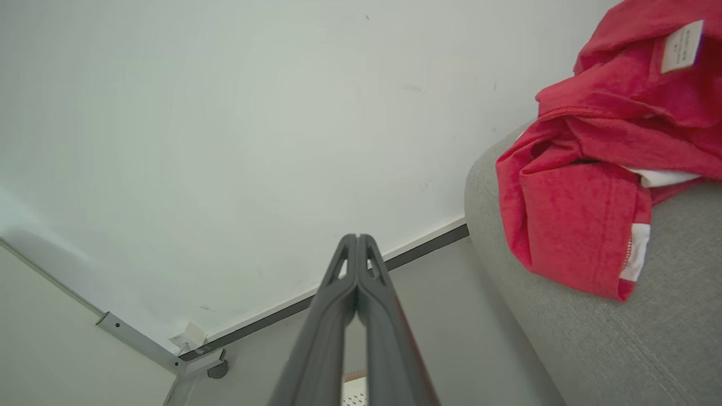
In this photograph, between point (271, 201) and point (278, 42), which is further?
point (271, 201)

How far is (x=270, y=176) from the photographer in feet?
2.245

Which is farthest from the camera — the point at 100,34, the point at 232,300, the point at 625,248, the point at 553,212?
the point at 232,300

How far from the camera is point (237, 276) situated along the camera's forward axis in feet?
2.795

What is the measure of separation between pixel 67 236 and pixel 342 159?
847 millimetres

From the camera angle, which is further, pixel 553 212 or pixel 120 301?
pixel 120 301

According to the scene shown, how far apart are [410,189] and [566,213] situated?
0.493 m

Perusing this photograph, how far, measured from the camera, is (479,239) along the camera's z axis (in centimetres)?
41.8

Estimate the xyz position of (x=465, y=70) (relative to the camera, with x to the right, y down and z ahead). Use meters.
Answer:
(0.219, -0.324, 0.565)

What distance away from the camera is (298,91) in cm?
58.3

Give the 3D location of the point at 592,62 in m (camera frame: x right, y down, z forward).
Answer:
(0.211, -0.147, 0.237)

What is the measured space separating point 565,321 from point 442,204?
1.715 ft

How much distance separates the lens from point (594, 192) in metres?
0.212

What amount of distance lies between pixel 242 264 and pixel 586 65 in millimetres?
857

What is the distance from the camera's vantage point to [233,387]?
0.832m

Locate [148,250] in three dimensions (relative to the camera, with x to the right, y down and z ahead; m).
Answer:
(-0.626, 0.074, 0.797)

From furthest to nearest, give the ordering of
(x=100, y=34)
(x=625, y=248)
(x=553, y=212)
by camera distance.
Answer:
(x=100, y=34)
(x=553, y=212)
(x=625, y=248)

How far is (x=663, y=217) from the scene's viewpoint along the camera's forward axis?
190mm

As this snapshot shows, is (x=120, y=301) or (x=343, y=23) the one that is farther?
(x=120, y=301)

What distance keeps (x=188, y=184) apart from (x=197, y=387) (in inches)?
28.02

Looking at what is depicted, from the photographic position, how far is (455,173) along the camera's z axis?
68.8cm

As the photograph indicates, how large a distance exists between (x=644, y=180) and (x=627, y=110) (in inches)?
2.09

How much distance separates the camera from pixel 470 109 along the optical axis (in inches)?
23.86
